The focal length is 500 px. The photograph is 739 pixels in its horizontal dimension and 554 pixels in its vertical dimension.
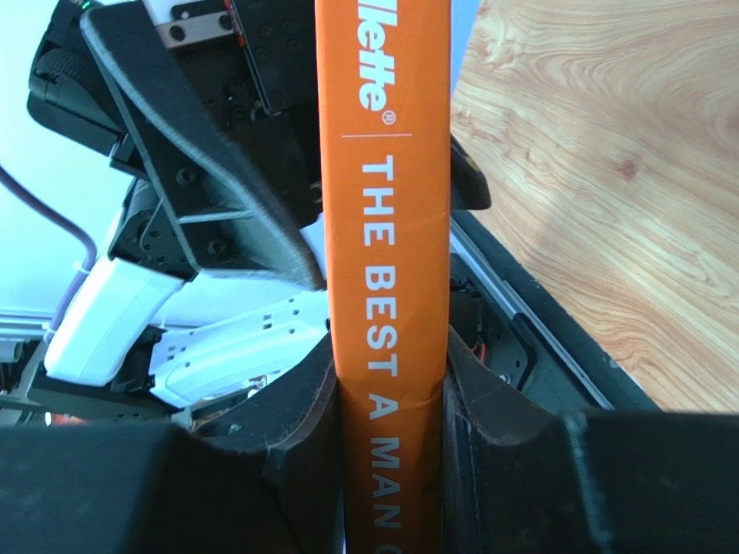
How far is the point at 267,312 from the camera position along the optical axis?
463 mm

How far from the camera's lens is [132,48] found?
0.565 ft

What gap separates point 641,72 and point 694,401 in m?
0.219

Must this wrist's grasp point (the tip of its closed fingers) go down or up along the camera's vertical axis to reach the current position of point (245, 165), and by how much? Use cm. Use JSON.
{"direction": "up", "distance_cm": 5.3}

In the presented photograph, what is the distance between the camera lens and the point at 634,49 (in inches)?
13.34

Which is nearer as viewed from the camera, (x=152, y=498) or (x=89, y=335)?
(x=152, y=498)

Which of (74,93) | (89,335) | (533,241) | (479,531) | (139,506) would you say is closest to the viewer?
(139,506)

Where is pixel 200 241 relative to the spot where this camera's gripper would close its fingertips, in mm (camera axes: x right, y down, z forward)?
(-73, -31, 50)

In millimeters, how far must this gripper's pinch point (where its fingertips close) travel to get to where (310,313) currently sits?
302

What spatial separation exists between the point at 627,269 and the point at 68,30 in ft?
1.135

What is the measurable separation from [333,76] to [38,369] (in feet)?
1.482

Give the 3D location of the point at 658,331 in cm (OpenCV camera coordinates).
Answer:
(17.9, 3.4, 29.8)

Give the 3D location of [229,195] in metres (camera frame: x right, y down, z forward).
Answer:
(-0.051, -0.030, 0.183)

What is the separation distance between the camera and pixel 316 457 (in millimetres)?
82

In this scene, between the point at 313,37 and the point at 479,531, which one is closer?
the point at 479,531

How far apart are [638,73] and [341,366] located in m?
0.341

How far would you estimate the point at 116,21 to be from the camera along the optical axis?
17.1 cm

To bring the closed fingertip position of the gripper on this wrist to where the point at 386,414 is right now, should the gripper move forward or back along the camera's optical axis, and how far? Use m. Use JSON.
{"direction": "back", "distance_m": 0.046}

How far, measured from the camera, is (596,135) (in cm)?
36.9

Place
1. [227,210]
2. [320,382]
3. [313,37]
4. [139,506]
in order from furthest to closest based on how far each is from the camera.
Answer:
1. [313,37]
2. [227,210]
3. [320,382]
4. [139,506]

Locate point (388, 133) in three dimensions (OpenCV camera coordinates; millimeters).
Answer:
(4, -27, 93)

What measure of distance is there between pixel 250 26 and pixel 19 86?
552 millimetres

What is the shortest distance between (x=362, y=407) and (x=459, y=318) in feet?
1.268

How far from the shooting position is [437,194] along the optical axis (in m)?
0.095

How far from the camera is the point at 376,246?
0.097 metres

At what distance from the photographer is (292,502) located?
64mm

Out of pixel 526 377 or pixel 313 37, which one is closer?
pixel 313 37
